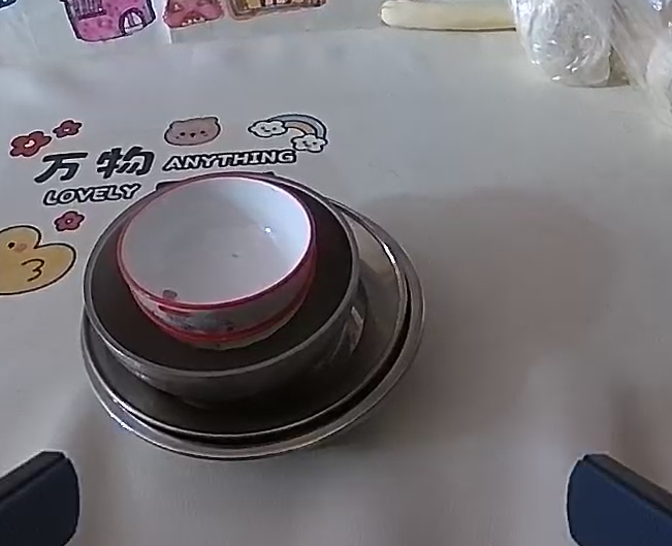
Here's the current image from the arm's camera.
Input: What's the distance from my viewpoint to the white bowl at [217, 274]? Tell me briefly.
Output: The range from the camera to the white bowl at [217, 274] is 33.0 cm.
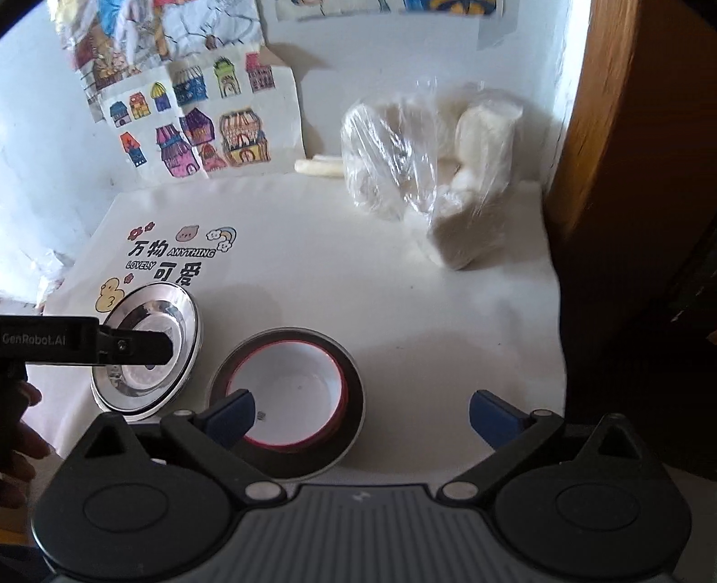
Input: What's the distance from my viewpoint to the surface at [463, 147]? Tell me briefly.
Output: The range from the camera to the surface at [463, 147] is 29.5 cm.
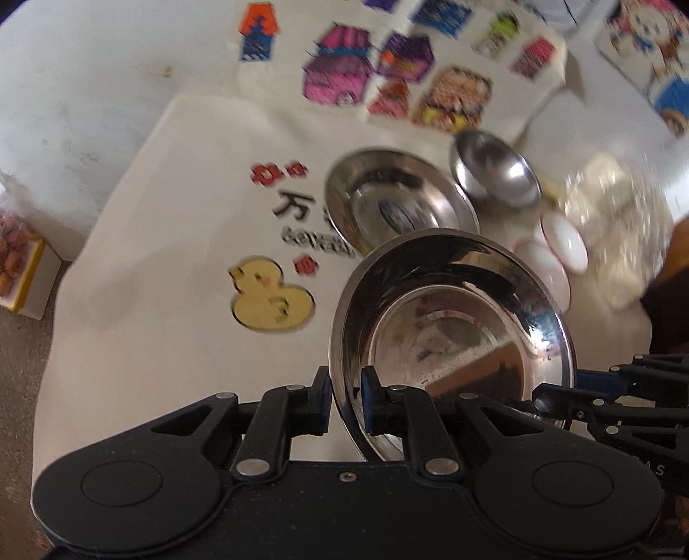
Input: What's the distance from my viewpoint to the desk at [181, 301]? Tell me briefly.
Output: The range from the camera to the desk at [181, 301] is 22.6 cm.
